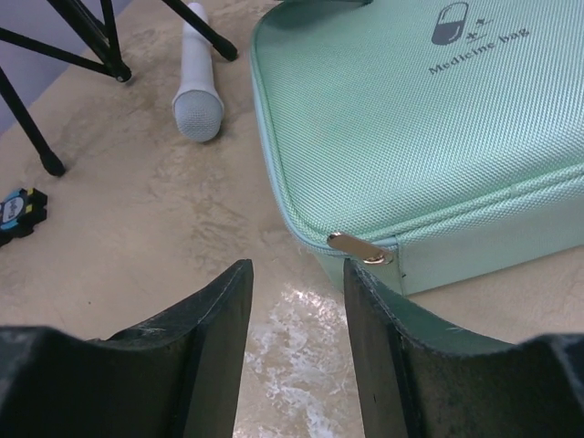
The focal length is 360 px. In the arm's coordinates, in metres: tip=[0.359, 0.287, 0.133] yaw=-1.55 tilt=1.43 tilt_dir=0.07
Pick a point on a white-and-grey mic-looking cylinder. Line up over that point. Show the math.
White-and-grey mic-looking cylinder: at (197, 105)
Spot straight below the gripper: (346, 335)
Gap right in the picture ≈ -0.115 m
Gap up in the picture ≈ 0.204 m
Picture right, in the arm's axes = (cos(yaw), sin(yaw)) = (cos(-1.55), sin(-1.55)) = (0.021, -1.000)
Picture up, in the arm's axes = (-sin(yaw), cos(yaw)) = (1.000, 0.021)
Move = gap right * picture right + gap up * picture up = -0.115 * (0.021, -1.000) + 0.204 * (1.000, 0.021) = (0.202, 0.119) m
New position = tip + move = (0.359, 0.287) + (0.202, 0.119) = (0.561, 0.406) m
Length of the move = sqrt(0.202^2 + 0.119^2) = 0.234 m
Lined up before the move (within 0.02 m)? 0.234 >= 0.02, so no
